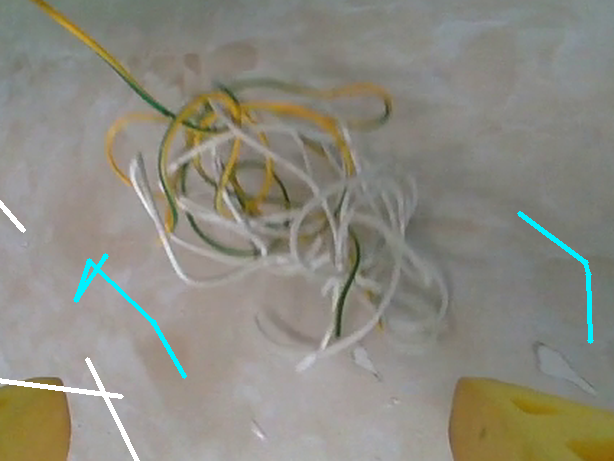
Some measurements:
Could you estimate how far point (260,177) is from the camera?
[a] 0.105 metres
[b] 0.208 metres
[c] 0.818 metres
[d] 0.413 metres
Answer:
b
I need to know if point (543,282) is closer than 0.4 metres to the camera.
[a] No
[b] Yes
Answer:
b
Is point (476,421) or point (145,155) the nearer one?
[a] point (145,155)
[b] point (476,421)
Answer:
b
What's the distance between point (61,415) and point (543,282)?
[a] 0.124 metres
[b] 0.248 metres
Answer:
a
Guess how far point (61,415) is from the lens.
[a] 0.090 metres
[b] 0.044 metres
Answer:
a
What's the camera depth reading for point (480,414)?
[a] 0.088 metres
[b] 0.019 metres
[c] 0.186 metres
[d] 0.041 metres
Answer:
a
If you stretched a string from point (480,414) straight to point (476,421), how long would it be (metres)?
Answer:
0.003 metres
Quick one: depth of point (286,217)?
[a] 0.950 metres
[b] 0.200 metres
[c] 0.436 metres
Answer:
b
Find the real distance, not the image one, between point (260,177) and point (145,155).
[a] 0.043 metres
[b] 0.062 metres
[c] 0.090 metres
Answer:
b
